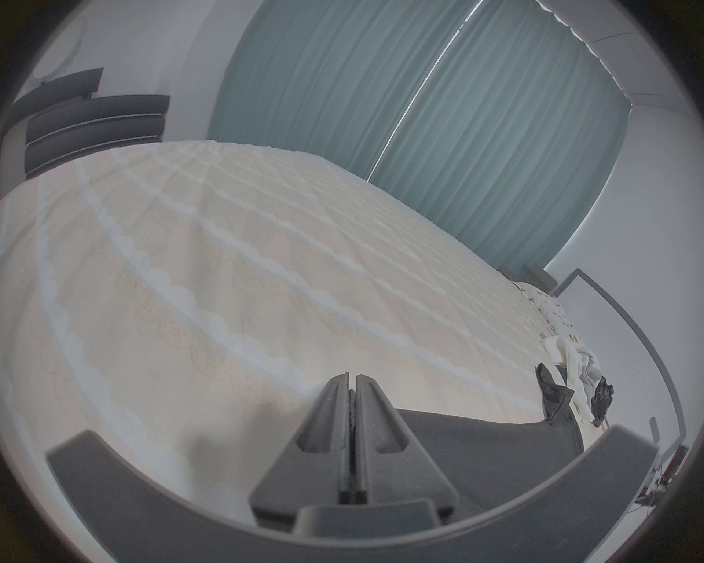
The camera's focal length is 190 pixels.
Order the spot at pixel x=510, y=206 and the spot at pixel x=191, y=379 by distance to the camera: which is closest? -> It looks like the spot at pixel x=191, y=379 is nearer.
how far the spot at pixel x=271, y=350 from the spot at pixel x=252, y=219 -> Estimated: 0.166m.
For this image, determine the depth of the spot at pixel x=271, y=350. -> Roughly 0.112m.
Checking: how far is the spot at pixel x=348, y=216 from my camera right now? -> Somewhere near 0.362m.
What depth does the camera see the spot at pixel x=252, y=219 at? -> The spot at pixel x=252, y=219 sits about 0.206m away.
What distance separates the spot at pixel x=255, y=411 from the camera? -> Somewhere near 0.082m.
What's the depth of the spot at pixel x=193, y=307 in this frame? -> It's roughly 0.102m from the lens.
